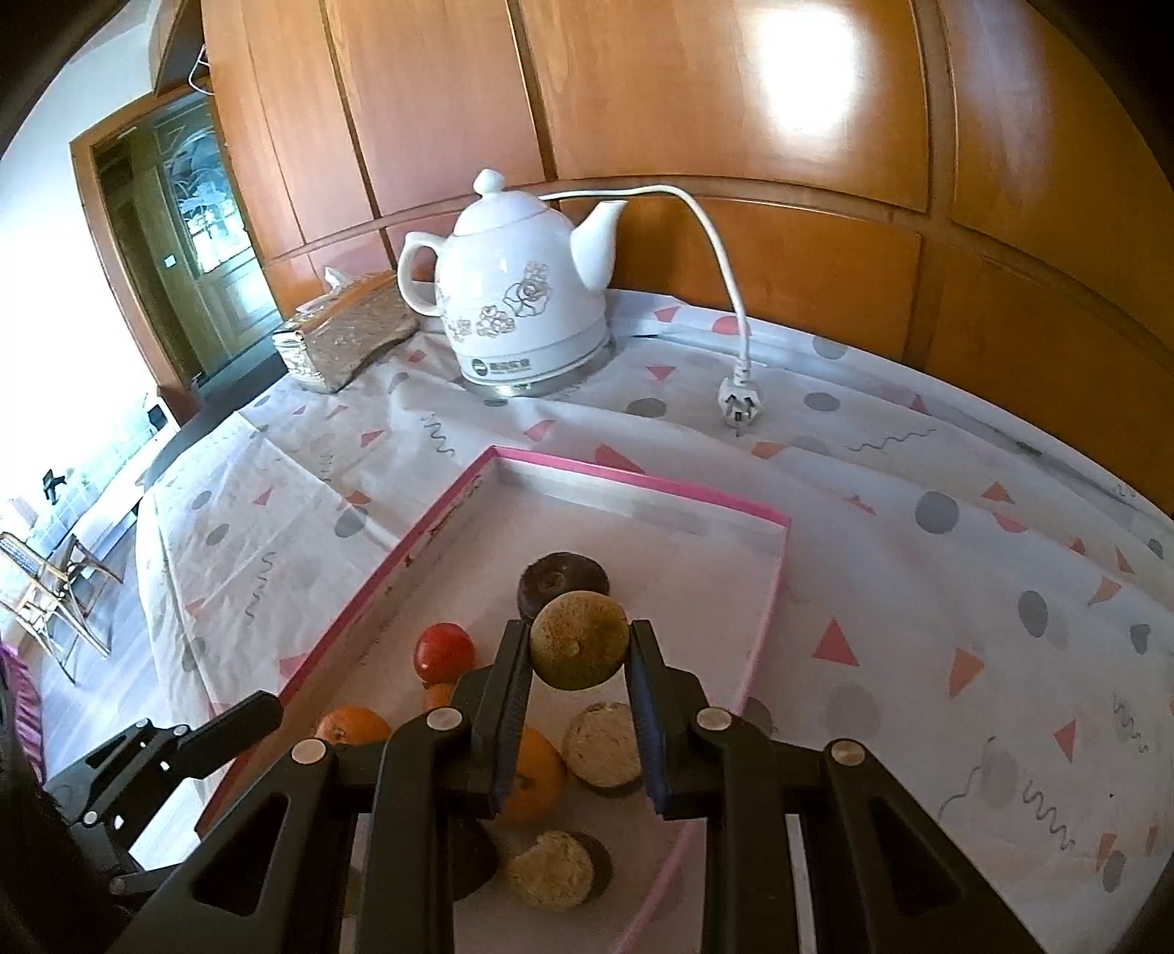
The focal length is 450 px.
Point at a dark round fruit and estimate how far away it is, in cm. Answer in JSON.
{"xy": [556, 574], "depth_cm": 21.0}
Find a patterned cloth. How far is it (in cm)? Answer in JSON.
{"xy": [931, 544], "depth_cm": 20.9}
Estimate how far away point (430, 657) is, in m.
0.190
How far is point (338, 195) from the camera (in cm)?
58.2
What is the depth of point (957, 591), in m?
0.188
